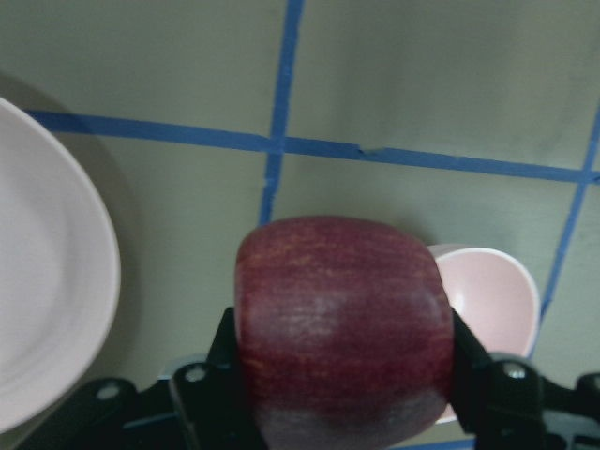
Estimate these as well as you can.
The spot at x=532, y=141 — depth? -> Approximately 12.3 inches.
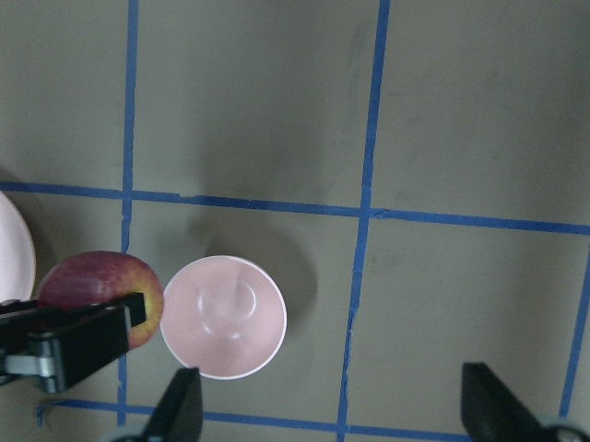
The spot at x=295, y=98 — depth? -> Approximately 16.6 inches.
